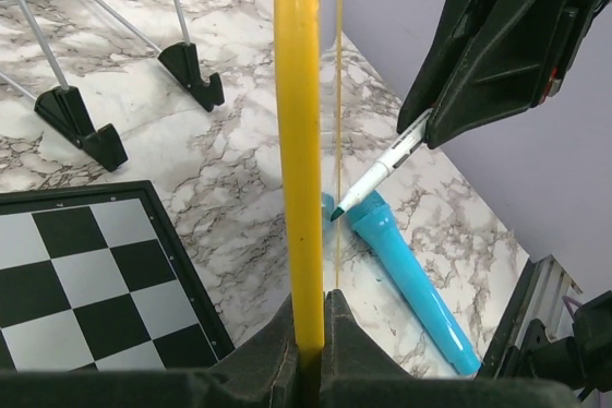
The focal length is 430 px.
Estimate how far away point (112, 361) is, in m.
0.26
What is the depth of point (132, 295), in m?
0.28
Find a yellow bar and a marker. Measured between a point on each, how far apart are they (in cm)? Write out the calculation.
Yellow bar: at (296, 14), depth: about 5.6 cm
Marker: at (410, 138), depth: about 20.1 cm
Gap across the image: about 4.5 cm
Depth gap = 20.1 - 5.6 = 14.5 cm
Distance = sqrt(gap across the image^2 + depth gap^2) = sqrt(4.5^2 + 14.5^2) = 15.2 cm
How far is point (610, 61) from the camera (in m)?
0.63
